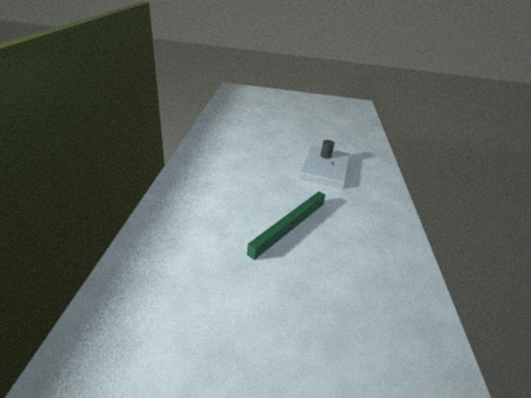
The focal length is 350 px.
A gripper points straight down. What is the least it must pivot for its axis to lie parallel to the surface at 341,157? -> 90 deg.
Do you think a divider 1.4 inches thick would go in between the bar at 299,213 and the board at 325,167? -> Yes.
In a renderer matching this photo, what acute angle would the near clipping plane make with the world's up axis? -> 36 deg.
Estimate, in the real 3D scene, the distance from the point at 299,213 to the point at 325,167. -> 7.4 inches.
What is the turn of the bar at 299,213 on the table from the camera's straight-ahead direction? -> 36 deg.
